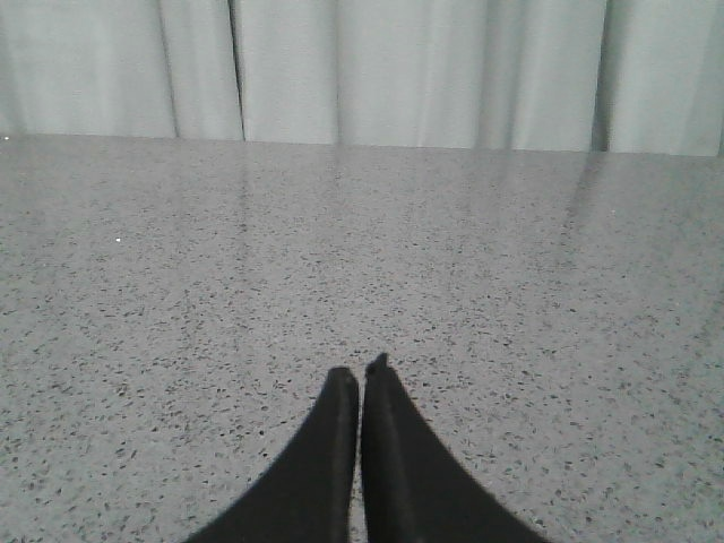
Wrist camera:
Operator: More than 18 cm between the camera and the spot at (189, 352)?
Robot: Yes.
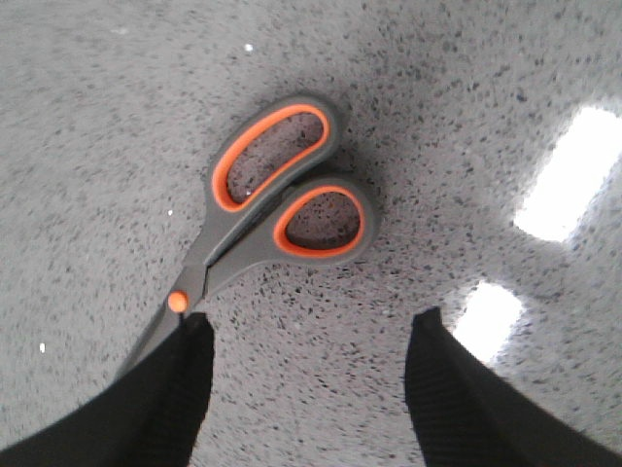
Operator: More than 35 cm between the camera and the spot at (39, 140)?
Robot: No.
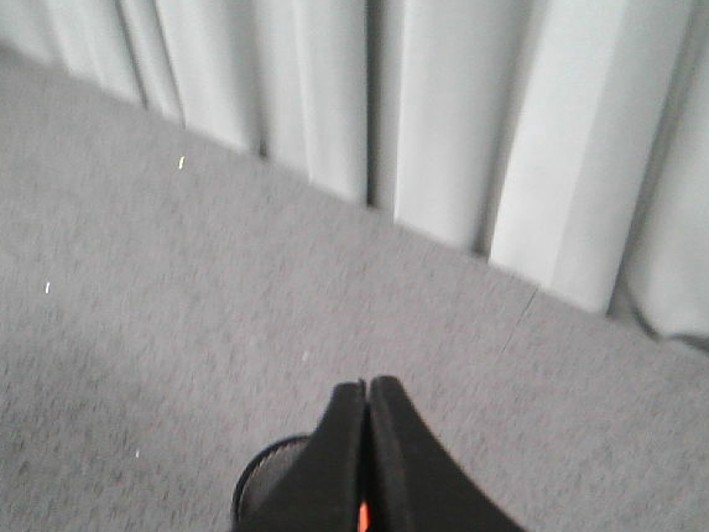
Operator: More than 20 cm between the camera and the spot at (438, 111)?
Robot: Yes.
